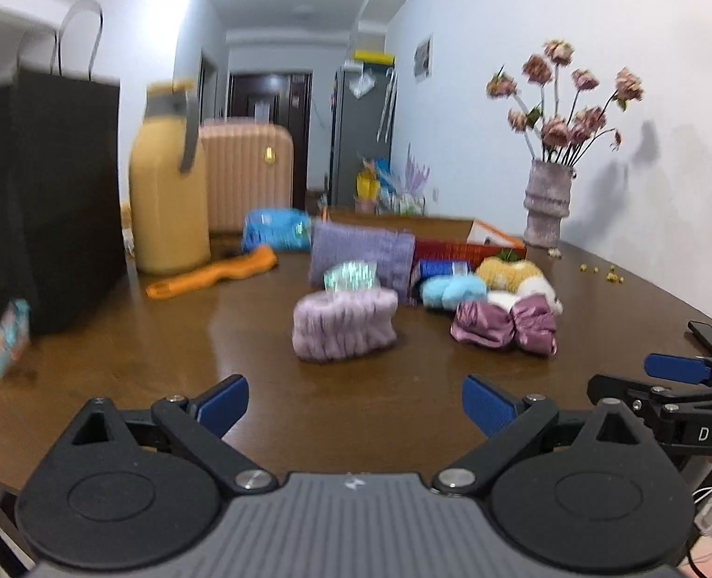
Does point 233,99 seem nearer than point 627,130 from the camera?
No

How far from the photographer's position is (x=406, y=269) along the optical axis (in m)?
0.429

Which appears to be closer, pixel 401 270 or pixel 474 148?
pixel 401 270

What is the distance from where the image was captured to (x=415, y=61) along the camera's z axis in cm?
229.0

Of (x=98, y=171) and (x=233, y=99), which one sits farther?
(x=233, y=99)

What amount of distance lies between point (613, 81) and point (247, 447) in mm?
1193

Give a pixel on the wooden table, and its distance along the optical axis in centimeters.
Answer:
[125, 354], 29.1 centimeters

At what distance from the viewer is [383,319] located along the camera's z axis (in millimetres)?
334

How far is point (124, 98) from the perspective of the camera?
2101 millimetres

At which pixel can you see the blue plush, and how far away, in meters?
(453, 291), 0.404 meters

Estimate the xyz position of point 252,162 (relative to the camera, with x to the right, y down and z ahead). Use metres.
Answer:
(-0.214, -0.262, 0.664)

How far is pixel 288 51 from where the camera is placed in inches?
155.75

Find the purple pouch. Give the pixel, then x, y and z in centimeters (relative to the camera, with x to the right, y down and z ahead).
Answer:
(360, 257), at (0.6, -4.1, 44.2)

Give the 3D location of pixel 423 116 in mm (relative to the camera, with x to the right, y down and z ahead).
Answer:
(494, -1258, 2287)

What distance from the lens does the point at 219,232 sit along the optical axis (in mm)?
708

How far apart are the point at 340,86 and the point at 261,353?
3.196 m

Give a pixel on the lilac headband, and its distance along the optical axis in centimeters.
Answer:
(344, 324), 30.8 centimeters

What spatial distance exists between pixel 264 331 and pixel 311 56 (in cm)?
495.6

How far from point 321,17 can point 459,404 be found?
450.8cm

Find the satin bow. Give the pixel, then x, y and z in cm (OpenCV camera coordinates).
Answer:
(505,324), at (15.7, 3.7, 34.3)

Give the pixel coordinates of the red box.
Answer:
(456, 252)

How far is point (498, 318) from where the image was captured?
34.4 centimetres

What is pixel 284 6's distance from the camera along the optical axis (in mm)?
2883
